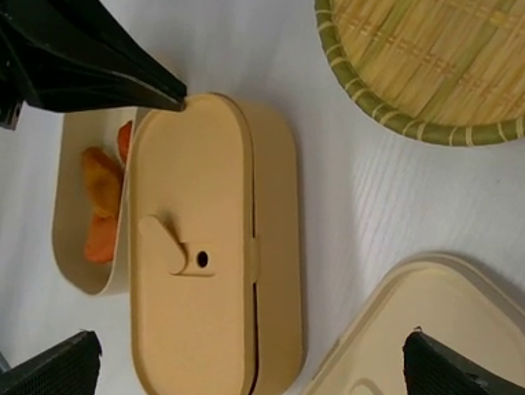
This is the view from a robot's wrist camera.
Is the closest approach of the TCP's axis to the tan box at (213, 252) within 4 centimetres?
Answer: Nope
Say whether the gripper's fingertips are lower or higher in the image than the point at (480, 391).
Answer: Higher
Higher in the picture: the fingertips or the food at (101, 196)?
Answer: The food at (101, 196)
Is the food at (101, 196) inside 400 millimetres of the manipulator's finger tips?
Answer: Yep
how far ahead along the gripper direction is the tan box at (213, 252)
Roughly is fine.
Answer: 0.13 metres
